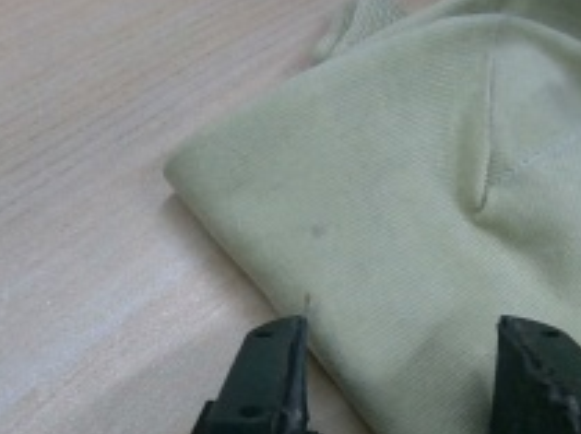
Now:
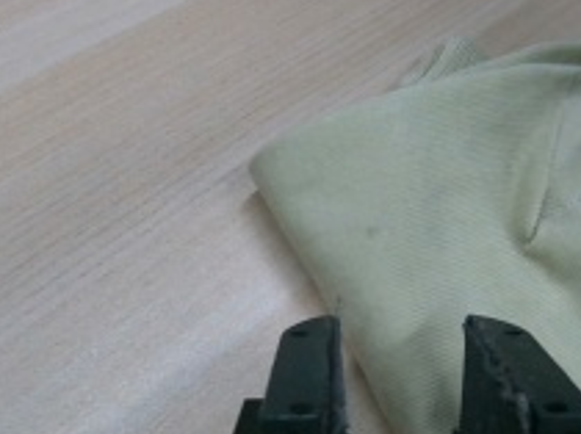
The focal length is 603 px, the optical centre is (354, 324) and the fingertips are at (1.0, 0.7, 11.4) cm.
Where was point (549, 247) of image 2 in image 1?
[501, 214]
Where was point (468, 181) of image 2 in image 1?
[408, 155]
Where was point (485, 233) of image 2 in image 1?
[434, 209]
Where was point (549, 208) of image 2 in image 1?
[495, 173]
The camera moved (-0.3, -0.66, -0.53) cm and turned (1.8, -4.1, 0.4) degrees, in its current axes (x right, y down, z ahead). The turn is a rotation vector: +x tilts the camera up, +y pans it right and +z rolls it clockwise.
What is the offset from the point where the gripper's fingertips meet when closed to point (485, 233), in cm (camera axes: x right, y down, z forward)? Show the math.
Same point in image 1: (434, 209)
Lens distortion: small
Without the rotation = (434, 209) rotated by (-1.8, 4.1, -0.4) degrees = (477, 227)
Shift in x = 477 - 485 = -8 px, too small to triangulate
Depth: about 11.2 cm
Right of the camera = (x - centre x) * depth / focal length = (485 - 354) * 11.2 / 603 = 2.4 cm
Down from the camera = (y - centre y) * depth / focal length = (233 - 324) * 11.2 / 603 = -1.7 cm
Offset = (right, down, depth) - fingertips = (2.4, -1.7, 11.2) - (1.0, 0.7, 11.4) = (1.4, -2.4, -0.2) cm
Between the fingers? no
